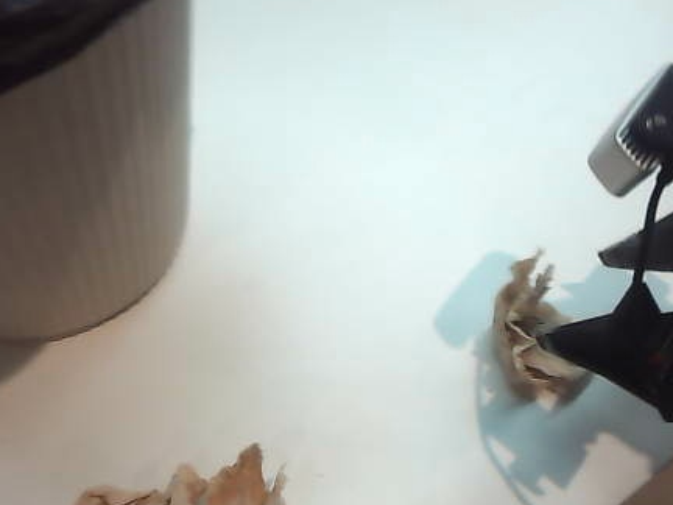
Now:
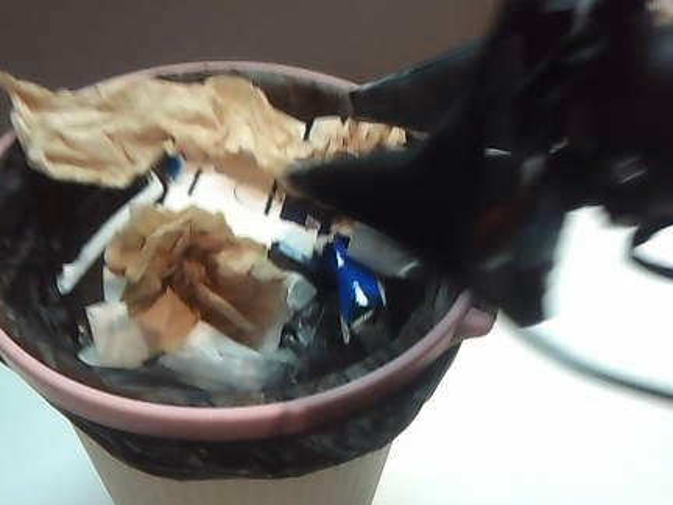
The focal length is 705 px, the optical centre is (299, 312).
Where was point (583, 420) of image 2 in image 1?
[427, 146]
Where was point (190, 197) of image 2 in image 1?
out of view
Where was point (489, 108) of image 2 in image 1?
moved
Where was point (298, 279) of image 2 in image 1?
out of view
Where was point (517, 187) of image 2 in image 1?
moved
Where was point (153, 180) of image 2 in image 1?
out of view
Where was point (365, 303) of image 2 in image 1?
out of view
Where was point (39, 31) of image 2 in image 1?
out of view
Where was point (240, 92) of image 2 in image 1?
out of view
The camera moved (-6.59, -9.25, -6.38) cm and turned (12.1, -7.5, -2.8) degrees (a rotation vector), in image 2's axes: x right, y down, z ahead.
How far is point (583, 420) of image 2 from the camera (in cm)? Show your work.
Match in image 1: (427, 146)
Lens distortion: small
Corrected for the turn = (427, 146) rotated by (-12.1, 7.5, 2.8) degrees = (525, 304)
Parallax in y = 304 - 420 = -116 px
Pixels from centre = 304 - 312 = -8 px
Depth = (focal length · move down - pixels from centre · move ahead) / parallax = (705 · (-9.25) - (-8) · (-6.38)) / (-116) = (-6521.25 - 51.04) / (-116) = -6572.29 / (-116) = 56.7 cm
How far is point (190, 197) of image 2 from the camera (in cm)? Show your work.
Match in image 1: out of view, so can't triangulate
Depth by eye ≈ 35.4 cm
